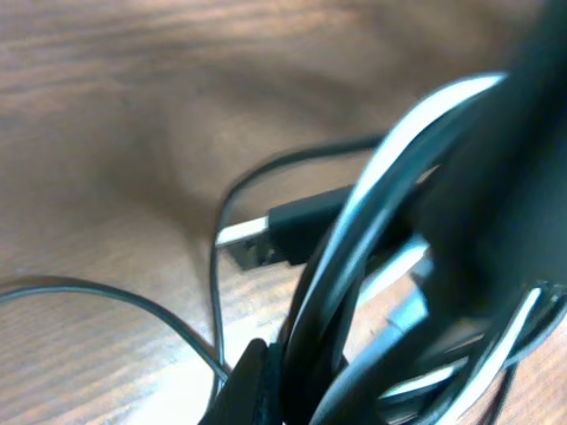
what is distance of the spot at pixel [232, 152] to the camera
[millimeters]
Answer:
261 millimeters
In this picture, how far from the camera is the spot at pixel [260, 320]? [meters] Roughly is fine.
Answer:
0.25 meters
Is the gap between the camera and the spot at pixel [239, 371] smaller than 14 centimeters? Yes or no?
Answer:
Yes
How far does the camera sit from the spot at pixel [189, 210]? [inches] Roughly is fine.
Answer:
10 inches
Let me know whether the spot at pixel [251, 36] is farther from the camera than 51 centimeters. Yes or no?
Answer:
No
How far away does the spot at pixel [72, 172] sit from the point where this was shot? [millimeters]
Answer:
237 millimeters
